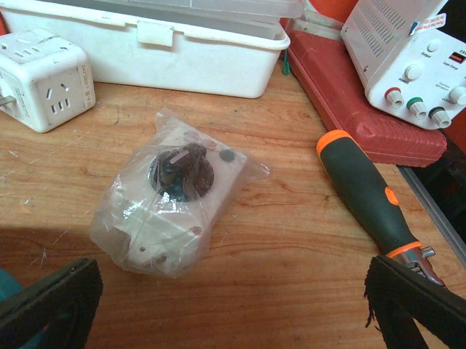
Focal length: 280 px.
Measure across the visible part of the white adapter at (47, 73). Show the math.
Real size ≈ 8.1 cm
Edge pixels: (47, 30), (47, 131)
Size in the image = 131 - 30 = 101 px
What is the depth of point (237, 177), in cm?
19.3
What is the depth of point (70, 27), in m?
0.240
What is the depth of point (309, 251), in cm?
20.8
